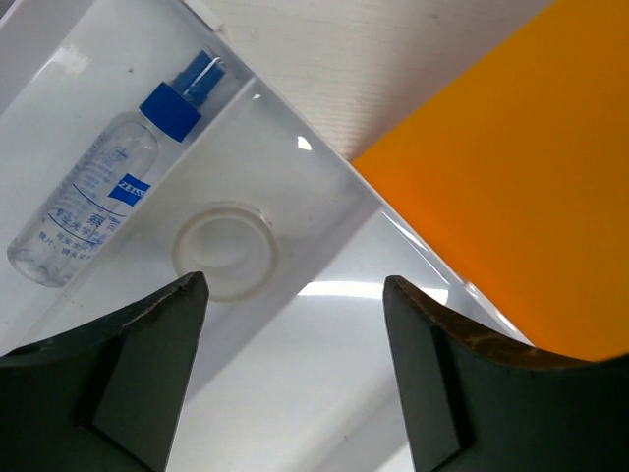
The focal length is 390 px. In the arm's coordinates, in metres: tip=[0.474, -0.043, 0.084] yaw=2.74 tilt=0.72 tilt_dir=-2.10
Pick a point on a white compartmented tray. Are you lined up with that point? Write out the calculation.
White compartmented tray: pixel (293, 392)
Spot straight below the gripper: (286, 251)
Offset right in the picture ≈ 0.004 m
Offset up in the picture ≈ -0.088 m
Picture right, in the arm's axes = (cos(yaw), sin(yaw)) = (cos(2.74), sin(2.74)) = (-0.920, 0.391)
Picture up, in the arm's axes = (-sin(yaw), cos(yaw)) = (-0.391, -0.920)
Move = offset right × picture right + offset up × picture up = 0.004 × (-0.920, 0.391) + (-0.088) × (-0.391, -0.920) = (0.031, 0.083) m
New position = tip + move = (0.474, -0.043) + (0.031, 0.083) = (0.505, 0.040) m
Length of the move = √(0.031² + 0.083²) = 0.089 m
Lined up (within 0.02 m)? 0.089 ≥ 0.02, so no
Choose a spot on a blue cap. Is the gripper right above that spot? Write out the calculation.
Blue cap: pixel (171, 107)
Spot straight below the gripper: (286, 251)
Offset right in the picture ≈ -0.050 m
Offset up in the picture ≈ 0.070 m
Picture right, in the arm's axes = (cos(yaw), sin(yaw)) = (cos(2.74), sin(2.74)) = (-0.920, 0.391)
Picture up, in the arm's axes = (-sin(yaw), cos(yaw)) = (-0.391, -0.920)
Move = offset right × picture right + offset up × picture up = -0.050 × (-0.920, 0.391) + 0.070 × (-0.391, -0.920) = (0.019, -0.084) m
New position = tip + move = (0.474, -0.043) + (0.019, -0.084) = (0.493, -0.127) m
Length of the move = √(0.019² + (-0.084)²) = 0.086 m
Lined up (within 0.02 m)? 0.086 ≥ 0.02, so no
